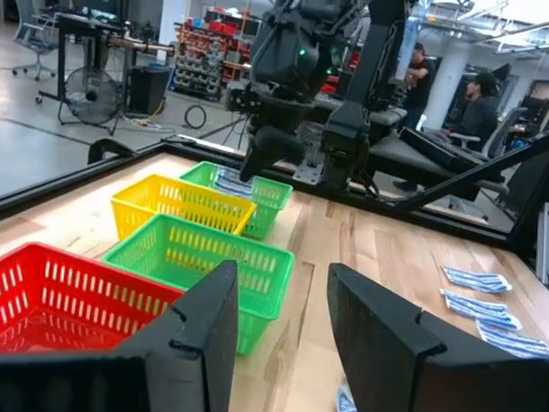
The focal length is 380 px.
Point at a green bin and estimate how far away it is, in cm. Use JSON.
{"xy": [175, 248], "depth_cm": 42.2}
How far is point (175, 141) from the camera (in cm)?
85.5
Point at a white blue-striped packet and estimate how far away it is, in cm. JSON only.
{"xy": [490, 312], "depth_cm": 48.4}
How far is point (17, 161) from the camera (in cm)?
233.2
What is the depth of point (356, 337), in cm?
8.4
